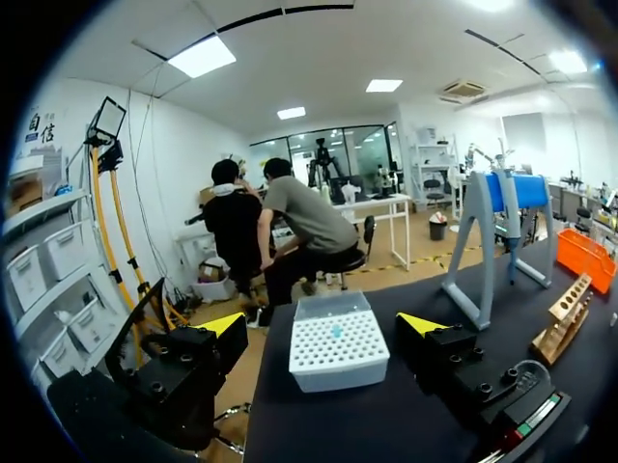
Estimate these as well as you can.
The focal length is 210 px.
Looking through the camera, point column 185, row 204 is about 2.3 m away.
Relative to point column 318, row 142, point column 255, row 131 is further back by 1.9 m.
In this image, the depth of the tip box at column 338, row 341 is roughly 0.3 m.
From where the picture was taken, point column 304, row 414 is about 0.2 m away.
